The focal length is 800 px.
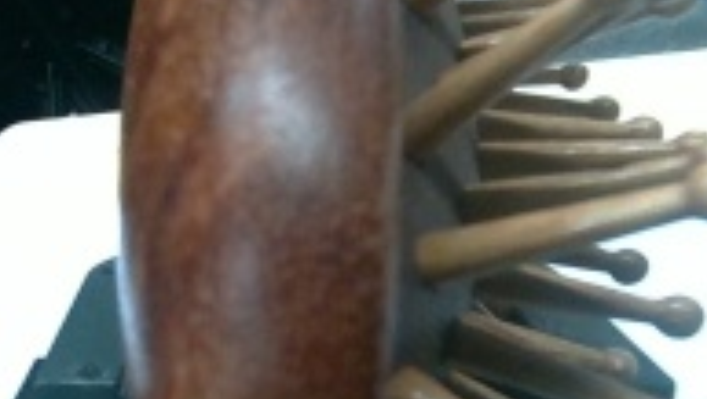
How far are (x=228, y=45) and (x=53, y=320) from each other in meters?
0.365

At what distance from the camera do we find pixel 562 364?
71 millimetres

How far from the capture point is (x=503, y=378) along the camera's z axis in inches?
2.79

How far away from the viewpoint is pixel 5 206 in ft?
1.551

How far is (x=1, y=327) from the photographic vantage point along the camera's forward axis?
39.1 cm

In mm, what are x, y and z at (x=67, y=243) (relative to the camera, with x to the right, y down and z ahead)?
(-157, 24, 422)

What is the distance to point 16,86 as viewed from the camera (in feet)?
4.599

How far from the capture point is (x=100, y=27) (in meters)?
1.468

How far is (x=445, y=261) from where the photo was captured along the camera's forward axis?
6.4 cm

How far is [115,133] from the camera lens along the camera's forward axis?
19.43 inches

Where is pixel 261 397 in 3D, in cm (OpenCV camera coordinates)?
(-0.6, 1.3, 5.2)

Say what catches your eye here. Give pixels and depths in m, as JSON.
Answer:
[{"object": "brush", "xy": [261, 221], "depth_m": 0.052}]
